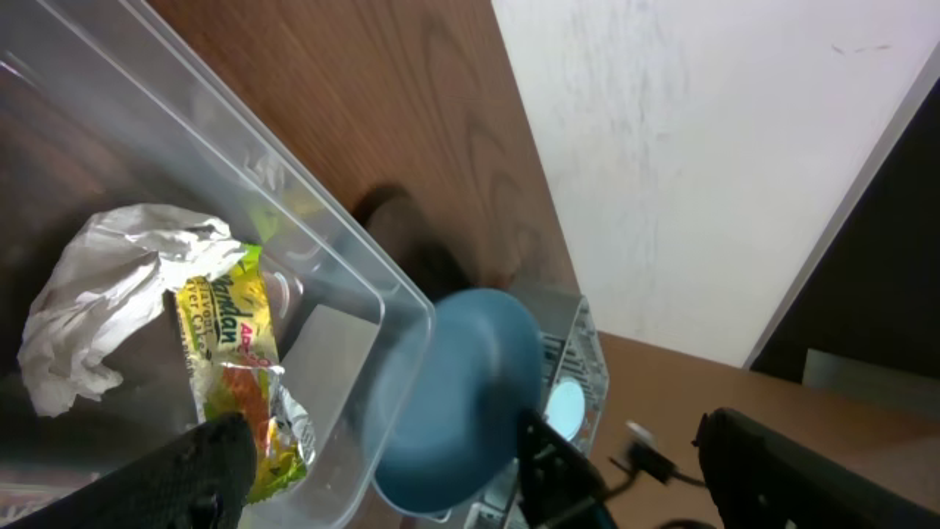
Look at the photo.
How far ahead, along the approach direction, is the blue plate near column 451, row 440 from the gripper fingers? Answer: 26.7 centimetres
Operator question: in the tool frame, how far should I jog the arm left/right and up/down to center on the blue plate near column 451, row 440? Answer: 2.1 centimetres left / 28.0 centimetres down
